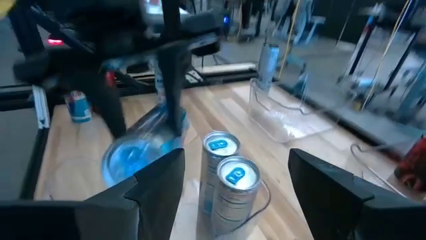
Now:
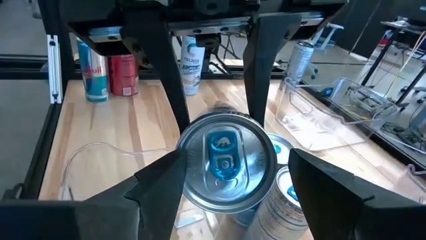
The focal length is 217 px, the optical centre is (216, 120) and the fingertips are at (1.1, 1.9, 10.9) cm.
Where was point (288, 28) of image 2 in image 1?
[179, 54]
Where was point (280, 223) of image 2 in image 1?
[226, 204]
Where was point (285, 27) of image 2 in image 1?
[176, 55]
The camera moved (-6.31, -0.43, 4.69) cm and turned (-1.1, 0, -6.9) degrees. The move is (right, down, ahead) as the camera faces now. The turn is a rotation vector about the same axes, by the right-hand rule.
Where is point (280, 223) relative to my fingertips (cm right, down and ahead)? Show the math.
Same point in image 1: (226, 204)
Lens distortion: small
With the camera's turn undone = (226, 204) rotated by (1.1, 0, 6.9) degrees = (216, 200)
Parallax in x = 216 − 280 = -64 px
Pixels from centre = 216 − 216 = 0 px
Depth = (focal length × move right − pixels from centre × move ahead) / parallax = (217 × (-6.31) − 0 × 4.69) / (-64) = (-1369.27 − 0) / (-64) = -1369.27 / (-64) = 21.4 cm
Right of the camera = (x − centre x) × depth / focal length = (280 − 216) × 21.4 / 217 = 6.3 cm
Down from the camera = (y − centre y) × depth / focal length = (223 − 120) × 21.4 / 217 = 10.2 cm
From the fingertips = (right, down, depth) − fingertips = (6.3, 10.2, 21.4) − (1.1, 1.9, 10.9) = (5.2, 8.3, 10.5) cm
Would the fingertips close on that exact spot? no
